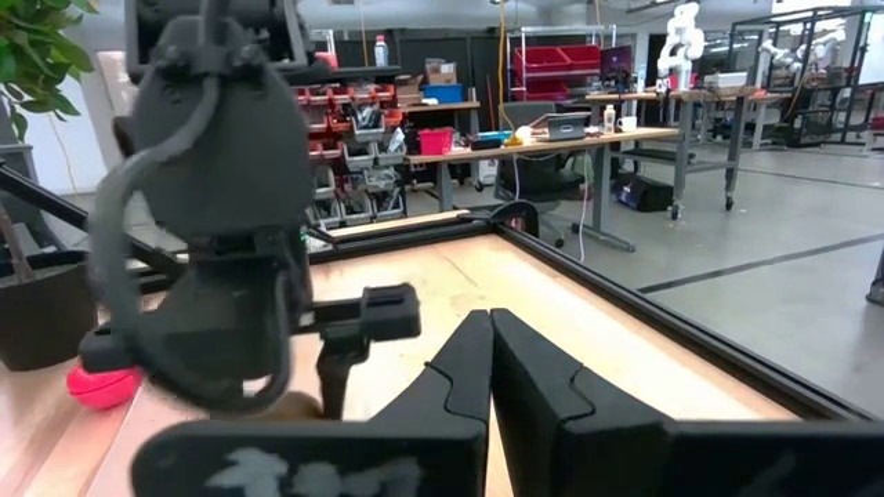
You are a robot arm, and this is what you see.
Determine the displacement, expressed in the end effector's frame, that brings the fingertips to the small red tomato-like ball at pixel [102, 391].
Left 30.3 cm, down 19.1 cm, forward 21.4 cm
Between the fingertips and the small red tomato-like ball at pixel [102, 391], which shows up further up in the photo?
The fingertips
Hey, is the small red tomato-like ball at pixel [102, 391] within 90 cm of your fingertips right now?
Yes
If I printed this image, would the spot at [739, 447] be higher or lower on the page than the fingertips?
Lower
